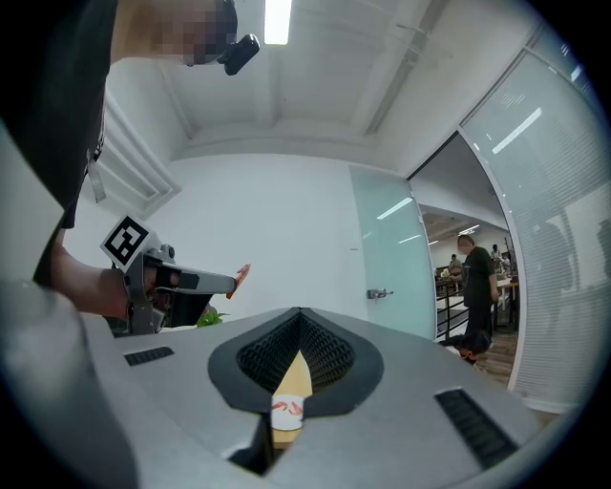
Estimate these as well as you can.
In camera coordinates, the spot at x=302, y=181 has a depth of 1413 mm.
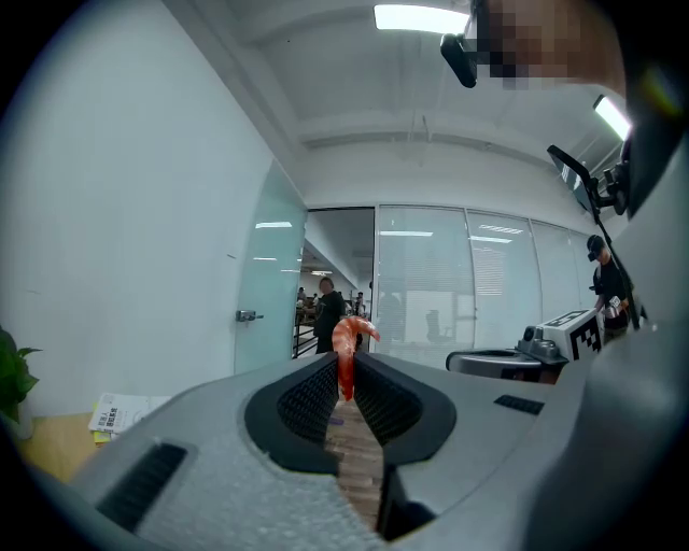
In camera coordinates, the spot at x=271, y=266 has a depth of 1380 mm.
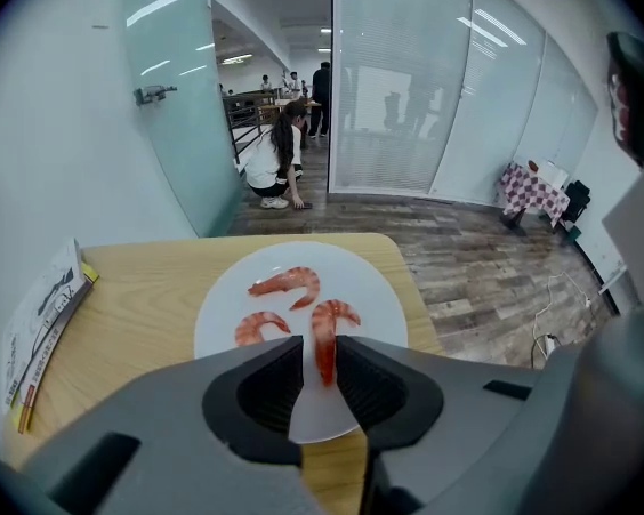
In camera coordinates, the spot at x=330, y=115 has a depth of 1147 mm.
